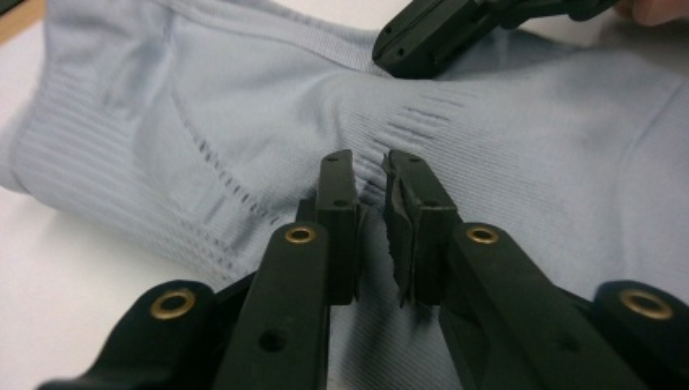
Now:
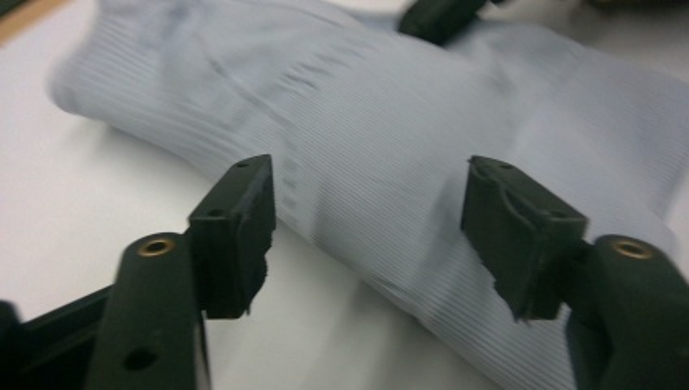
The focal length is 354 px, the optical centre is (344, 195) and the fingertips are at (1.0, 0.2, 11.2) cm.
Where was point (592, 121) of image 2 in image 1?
out of view
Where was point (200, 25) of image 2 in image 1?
[175, 72]
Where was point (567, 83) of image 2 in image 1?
[658, 124]
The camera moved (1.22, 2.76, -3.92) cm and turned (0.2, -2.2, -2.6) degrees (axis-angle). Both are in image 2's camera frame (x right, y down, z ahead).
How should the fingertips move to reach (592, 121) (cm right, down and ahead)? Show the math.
Same point in image 1: out of view, so can't triangulate
Estimated depth ≈ 13.8 cm
Right of the camera = (x - centre x) * depth / focal length = (592 - 344) * 13.8 / 354 = 9.7 cm
Down from the camera = (y - centre y) * depth / focal length = (121 - 195) * 13.8 / 354 = -2.9 cm
Offset = (right, down, depth) - fingertips = (9.7, -2.9, 13.8) - (1.0, 0.2, 11.2) = (8.7, -3.1, 2.6) cm
Between the fingers? no
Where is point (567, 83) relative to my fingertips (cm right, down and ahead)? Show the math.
Same point in image 1: (658, 124)
Lens distortion: small
With the camera's turn undone = (658, 124) rotated by (-0.2, 2.2, 2.6) degrees = (686, 138)
Parallax in x = 686 - 567 = 119 px
Pixels from centre = 686 - 344 = 342 px
Depth = (focal length * move right - pixels from centre * move ahead) / parallax = (354 * 1.22 - 342 * (-3.92)) / 119 = (431.88 - (-1340.64)) / 119 = 1772.52 / 119 = 14.9 cm
Right of the camera = (x - centre x) * depth / focal length = (567 - 344) * 14.9 / 354 = 9.4 cm
Down from the camera = (y - centre y) * depth / focal length = (83 - 195) * 14.9 / 354 = -4.7 cm
Offset = (right, down, depth) - fingertips = (9.4, -4.7, 14.9) - (1.0, 0.2, 11.2) = (8.4, -4.9, 3.7) cm
Between the fingers? no
